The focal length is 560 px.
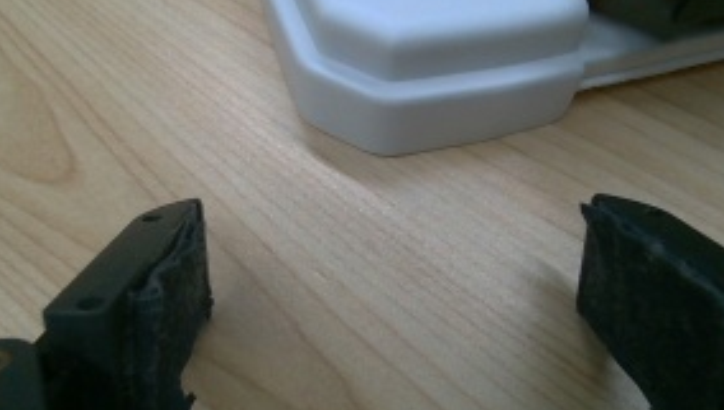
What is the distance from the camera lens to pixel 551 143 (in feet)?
0.41

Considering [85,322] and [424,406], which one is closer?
[85,322]

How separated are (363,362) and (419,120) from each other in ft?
0.16

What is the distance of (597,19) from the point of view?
122 mm

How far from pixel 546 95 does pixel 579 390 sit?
5.9cm

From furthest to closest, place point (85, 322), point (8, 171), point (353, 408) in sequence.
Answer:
1. point (8, 171)
2. point (353, 408)
3. point (85, 322)

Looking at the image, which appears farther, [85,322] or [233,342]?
[233,342]

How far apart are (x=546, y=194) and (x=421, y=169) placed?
0.090ft

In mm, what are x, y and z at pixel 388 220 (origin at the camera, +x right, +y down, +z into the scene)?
(6, 3, 116)

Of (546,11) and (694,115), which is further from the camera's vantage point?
(694,115)

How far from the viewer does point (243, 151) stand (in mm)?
124

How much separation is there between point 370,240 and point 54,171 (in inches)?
2.81

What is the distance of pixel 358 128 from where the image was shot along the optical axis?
11.7cm

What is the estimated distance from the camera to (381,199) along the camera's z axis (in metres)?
0.12

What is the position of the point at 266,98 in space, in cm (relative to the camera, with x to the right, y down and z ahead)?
(-2.3, -2.6, 13.1)

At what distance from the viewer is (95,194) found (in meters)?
0.12

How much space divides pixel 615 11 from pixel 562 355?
0.251 feet

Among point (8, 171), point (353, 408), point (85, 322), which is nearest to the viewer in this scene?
point (85, 322)

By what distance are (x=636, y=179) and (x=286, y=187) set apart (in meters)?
0.08

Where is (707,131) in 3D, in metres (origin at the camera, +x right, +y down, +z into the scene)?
(0.080, -0.017, 0.129)

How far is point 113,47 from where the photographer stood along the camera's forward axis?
0.453ft

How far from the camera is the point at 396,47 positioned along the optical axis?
0.10 metres

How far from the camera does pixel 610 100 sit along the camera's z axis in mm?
132
